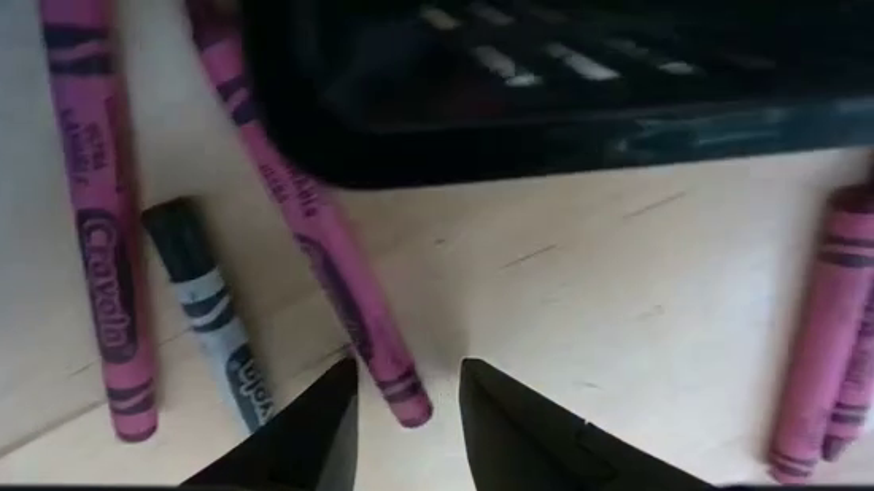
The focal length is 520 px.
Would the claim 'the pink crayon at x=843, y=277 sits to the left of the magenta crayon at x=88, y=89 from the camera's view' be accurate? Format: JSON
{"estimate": "no"}

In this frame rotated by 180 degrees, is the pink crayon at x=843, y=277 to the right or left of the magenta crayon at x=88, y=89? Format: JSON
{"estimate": "left"}

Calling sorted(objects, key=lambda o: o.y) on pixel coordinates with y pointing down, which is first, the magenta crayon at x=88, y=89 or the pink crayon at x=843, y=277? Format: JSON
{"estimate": "the magenta crayon"}

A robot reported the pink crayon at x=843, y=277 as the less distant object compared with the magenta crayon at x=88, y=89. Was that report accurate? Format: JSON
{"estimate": "no"}

